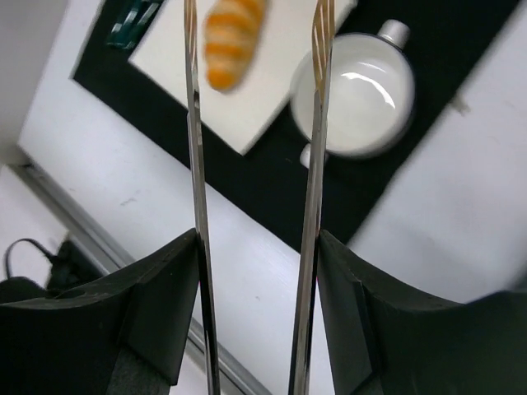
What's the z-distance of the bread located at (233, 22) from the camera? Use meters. 0.339 m
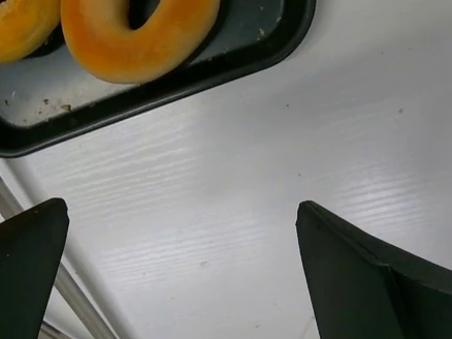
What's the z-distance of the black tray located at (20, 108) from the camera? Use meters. 0.279 m
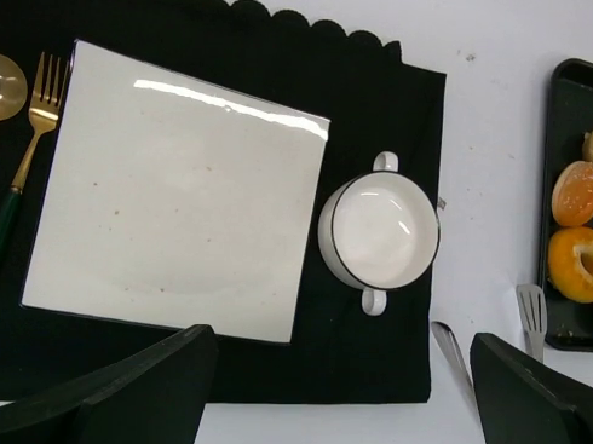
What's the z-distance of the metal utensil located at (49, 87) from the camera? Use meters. 0.370 m
